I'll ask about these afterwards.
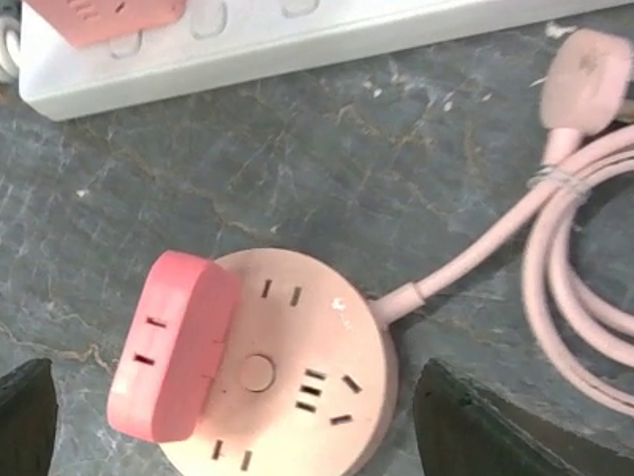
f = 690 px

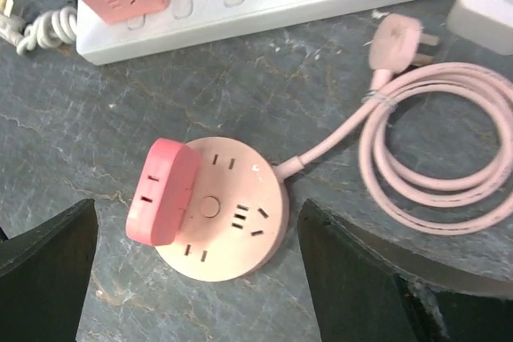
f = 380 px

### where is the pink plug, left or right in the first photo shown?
left

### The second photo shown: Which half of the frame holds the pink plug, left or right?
left

